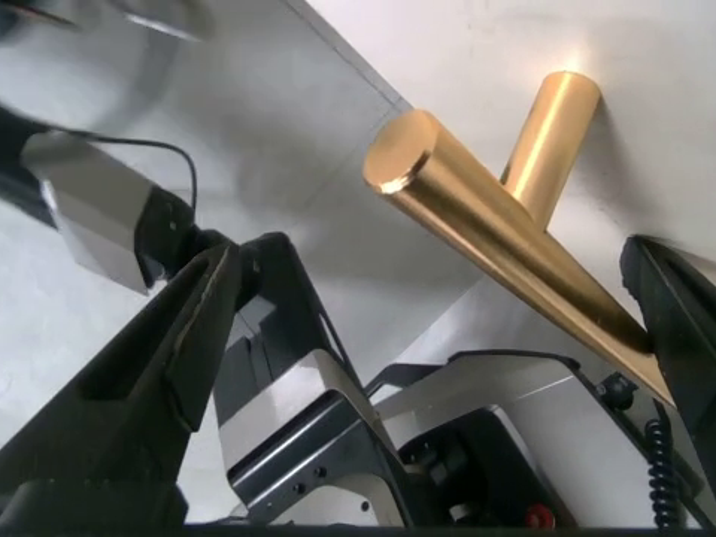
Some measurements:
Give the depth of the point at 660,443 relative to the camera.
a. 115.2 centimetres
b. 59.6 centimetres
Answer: b. 59.6 centimetres
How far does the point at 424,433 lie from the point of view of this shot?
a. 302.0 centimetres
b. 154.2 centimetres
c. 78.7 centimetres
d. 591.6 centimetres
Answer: c. 78.7 centimetres
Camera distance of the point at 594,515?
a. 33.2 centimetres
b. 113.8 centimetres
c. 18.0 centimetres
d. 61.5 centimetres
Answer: d. 61.5 centimetres
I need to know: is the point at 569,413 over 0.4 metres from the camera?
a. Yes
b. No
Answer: a. Yes
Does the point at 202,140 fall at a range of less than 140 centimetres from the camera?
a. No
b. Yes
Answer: b. Yes
